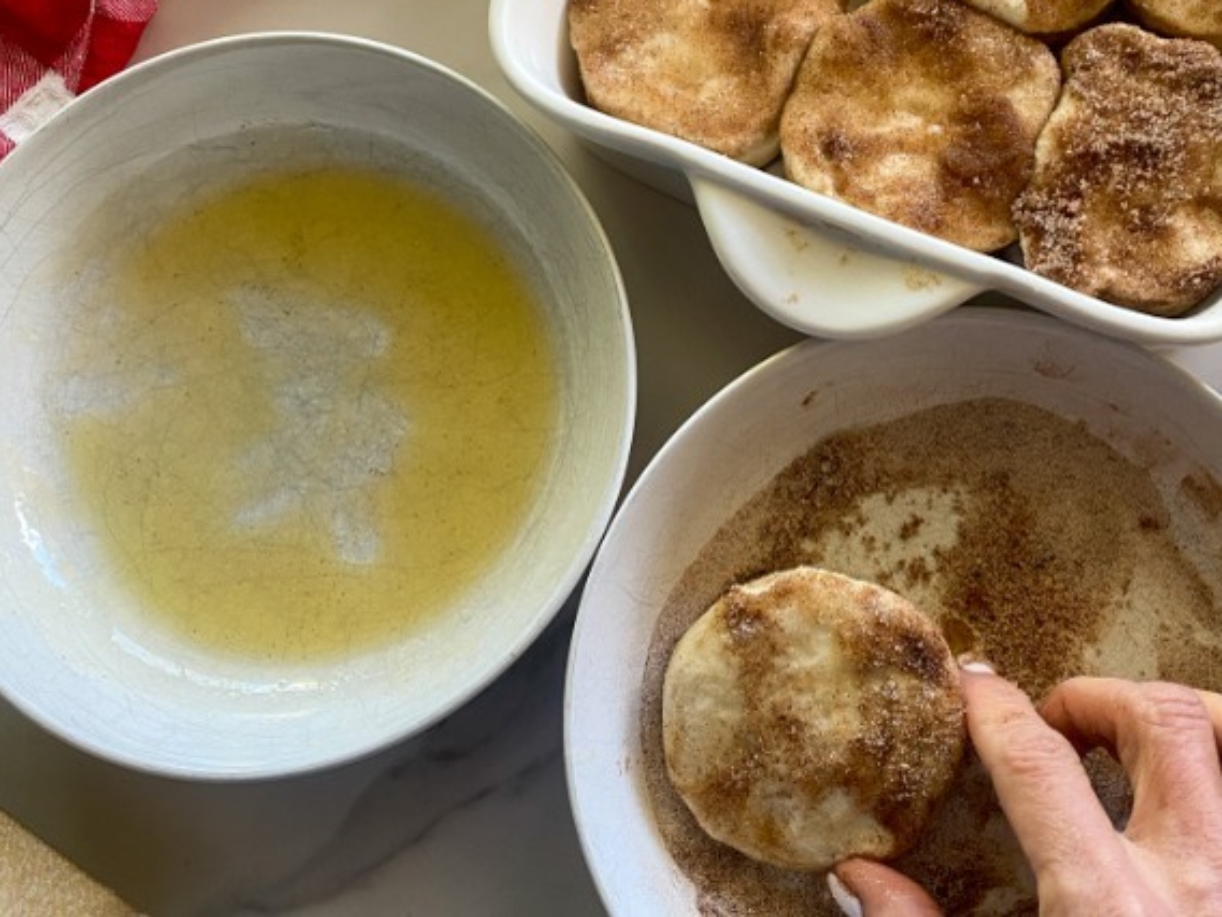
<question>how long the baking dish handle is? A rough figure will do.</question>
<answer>6 centimeters</answer>
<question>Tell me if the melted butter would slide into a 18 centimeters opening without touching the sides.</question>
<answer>yes</answer>
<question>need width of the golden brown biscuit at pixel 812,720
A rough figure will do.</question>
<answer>8 centimeters</answer>
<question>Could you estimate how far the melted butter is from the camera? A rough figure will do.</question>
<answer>58 centimeters</answer>
